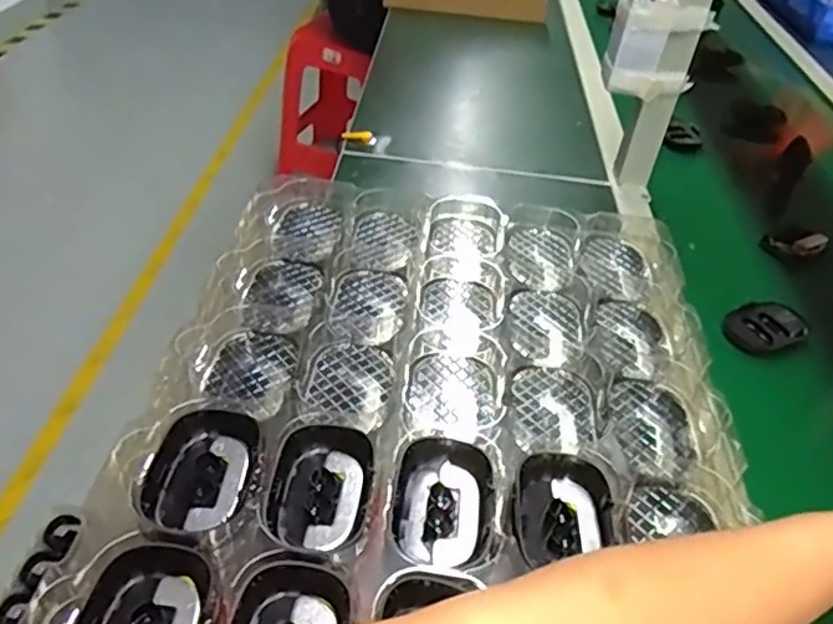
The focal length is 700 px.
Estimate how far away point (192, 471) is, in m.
0.418
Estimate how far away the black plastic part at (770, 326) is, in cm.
71.1
